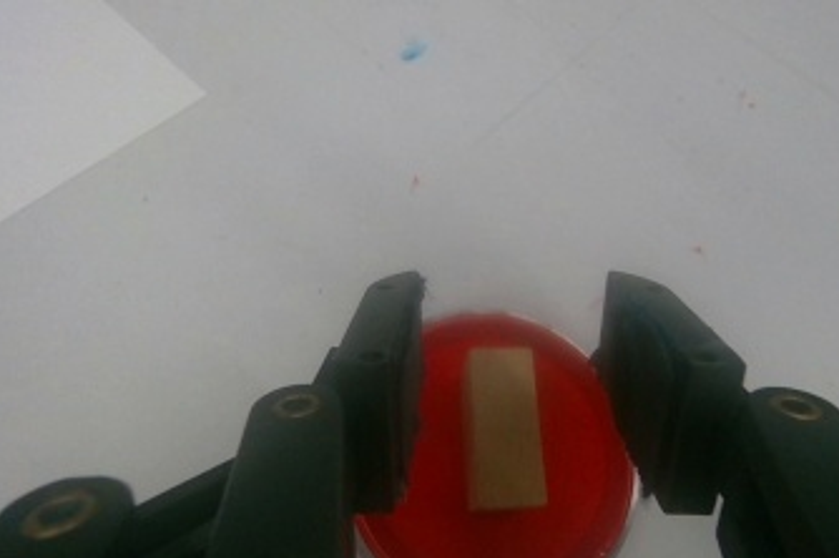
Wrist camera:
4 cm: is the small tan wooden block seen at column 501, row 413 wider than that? nope
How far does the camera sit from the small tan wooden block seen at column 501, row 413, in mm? 122 mm
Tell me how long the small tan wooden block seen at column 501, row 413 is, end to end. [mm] 35 mm
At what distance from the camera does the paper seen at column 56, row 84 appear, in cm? 18.4 cm
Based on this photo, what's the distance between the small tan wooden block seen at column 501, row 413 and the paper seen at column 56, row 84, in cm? 18.8 cm
